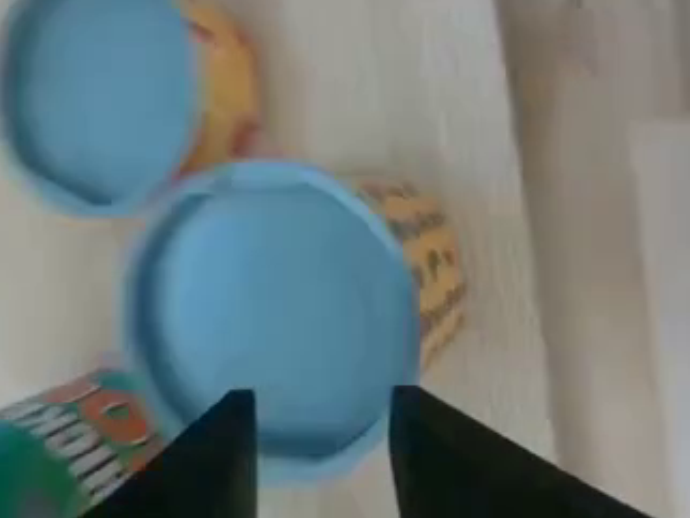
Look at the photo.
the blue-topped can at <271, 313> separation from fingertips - 1.5 inches
